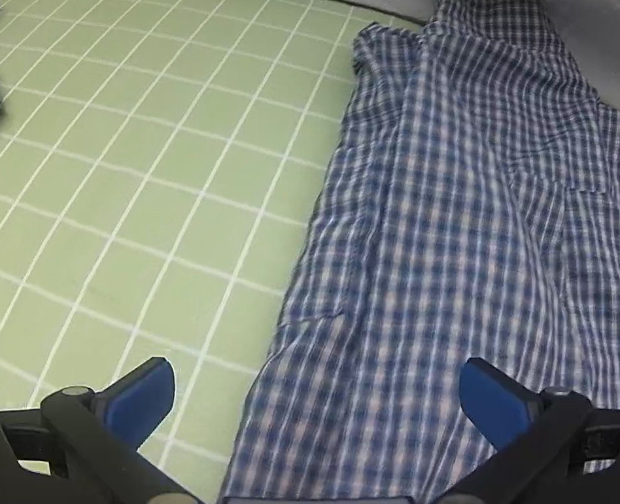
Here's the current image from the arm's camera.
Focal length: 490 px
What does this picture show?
A blue and white checked garment lies on a green surface with white grid lines, with dark gripper fingers with blue pads at the bottom.
Between the spot at (10, 307) and the green grid mat at (107, 179), which is nearer the lens?
The spot at (10, 307).
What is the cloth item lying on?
It is lying on a light green surface with a white grid pattern.
is the spot at (71, 14) more distant from the lens than the spot at (293, 468)
Yes or no?
Yes.
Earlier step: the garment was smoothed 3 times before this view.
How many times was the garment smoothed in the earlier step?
It was smoothed 3 times.
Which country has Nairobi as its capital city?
Nairobi is the capital of Kenya.
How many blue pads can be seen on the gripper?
Two
